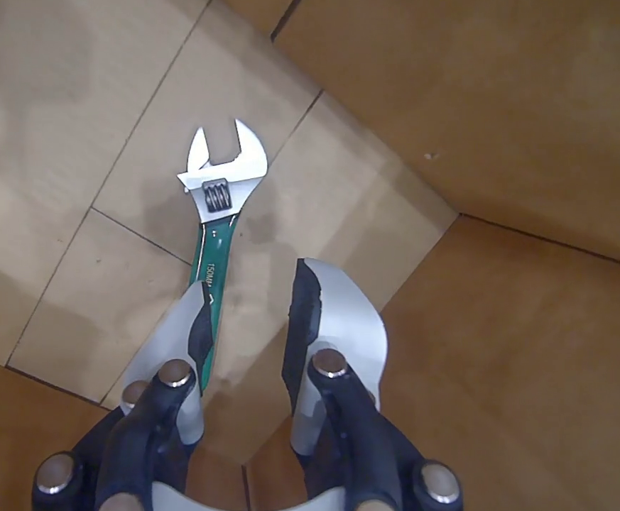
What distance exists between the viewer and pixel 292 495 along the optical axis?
188 millimetres

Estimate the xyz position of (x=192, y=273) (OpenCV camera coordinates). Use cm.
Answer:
(-6.4, 0.9, 17.6)

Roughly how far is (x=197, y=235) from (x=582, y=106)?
0.155m

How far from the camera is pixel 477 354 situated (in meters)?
0.158

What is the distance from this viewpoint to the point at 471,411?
0.473 ft

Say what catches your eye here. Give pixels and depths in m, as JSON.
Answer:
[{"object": "wrench", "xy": [219, 211], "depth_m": 0.170}]

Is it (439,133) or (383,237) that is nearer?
(439,133)

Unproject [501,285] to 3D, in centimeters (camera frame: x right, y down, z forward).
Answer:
(8.9, 1.4, 16.9)

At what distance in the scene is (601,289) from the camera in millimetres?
134

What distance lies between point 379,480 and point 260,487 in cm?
19.3

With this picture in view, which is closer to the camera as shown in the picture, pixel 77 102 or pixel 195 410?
pixel 195 410

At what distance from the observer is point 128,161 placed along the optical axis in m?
0.156

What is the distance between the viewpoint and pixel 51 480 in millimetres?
56

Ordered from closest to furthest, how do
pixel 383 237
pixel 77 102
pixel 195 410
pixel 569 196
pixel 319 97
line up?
pixel 195 410
pixel 569 196
pixel 77 102
pixel 319 97
pixel 383 237

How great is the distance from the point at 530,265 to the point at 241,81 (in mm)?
156

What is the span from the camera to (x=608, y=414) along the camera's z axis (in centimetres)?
11.1

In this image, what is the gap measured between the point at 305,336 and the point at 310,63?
0.401 ft

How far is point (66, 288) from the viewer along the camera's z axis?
16.3cm
